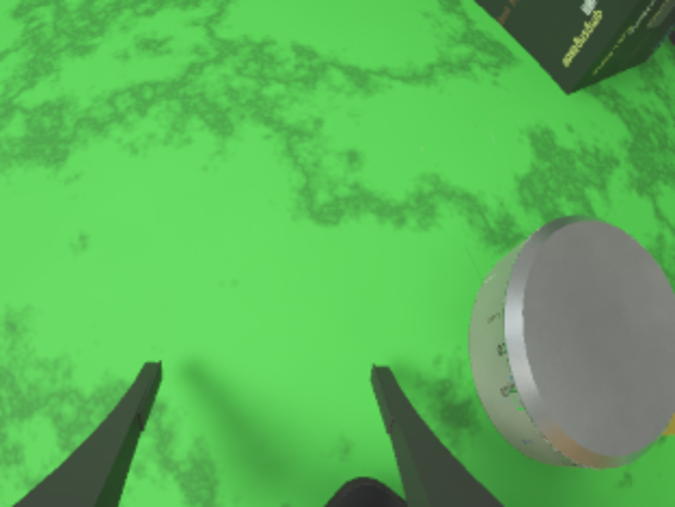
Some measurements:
From the viewpoint of this photo, the can seen at (579, 346) is 129 mm away.
The distance between the lens and point (266, 236) is 164 mm.
Measured from the camera, point (363, 376) is 150 mm away.
Point (602, 464) and point (292, 91) differ in depth, and the closer of them is point (602, 464).
Taking depth into account, point (67, 326) and the can seen at (579, 346) are 170 mm apart.
